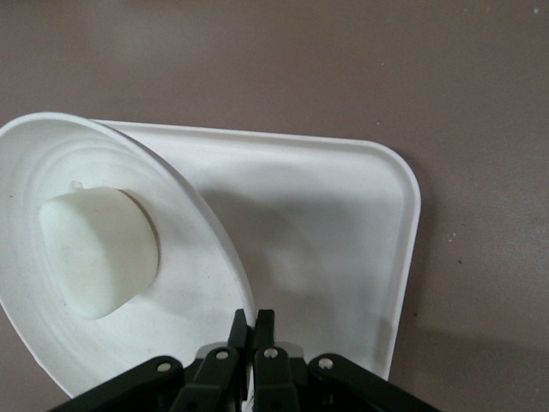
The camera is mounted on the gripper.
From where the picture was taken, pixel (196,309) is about 18.3cm away.
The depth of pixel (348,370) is 10.5cm.
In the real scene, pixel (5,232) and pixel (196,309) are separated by 11.9cm, point to point.
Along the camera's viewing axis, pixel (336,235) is 19.4cm out.
